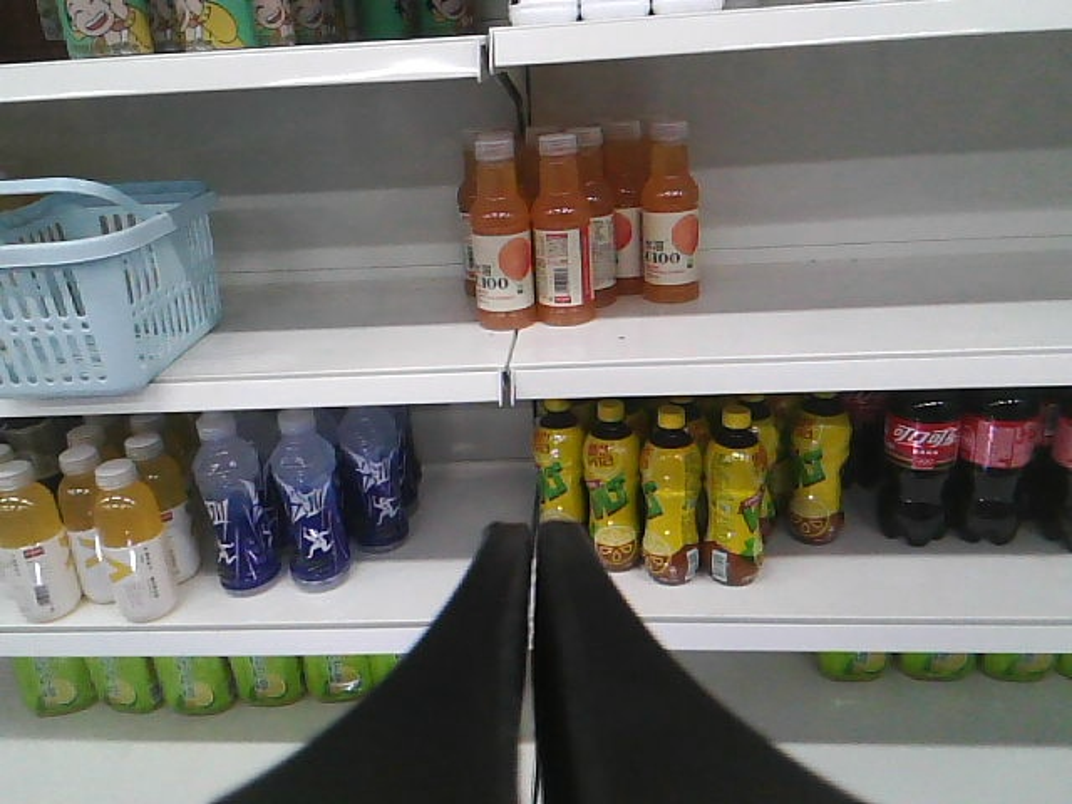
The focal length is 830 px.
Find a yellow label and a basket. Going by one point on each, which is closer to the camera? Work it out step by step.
Yellow label: pixel (556, 448), depth ≈ 95.3 cm
Basket: pixel (109, 292), depth ≈ 74.3 cm
Compare the depths: 74.3 < 95.3
Answer: basket
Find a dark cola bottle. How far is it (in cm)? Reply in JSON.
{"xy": [922, 417], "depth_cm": 92.0}
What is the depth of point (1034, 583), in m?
0.90
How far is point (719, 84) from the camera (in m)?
1.01
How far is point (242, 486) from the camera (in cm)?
94.0
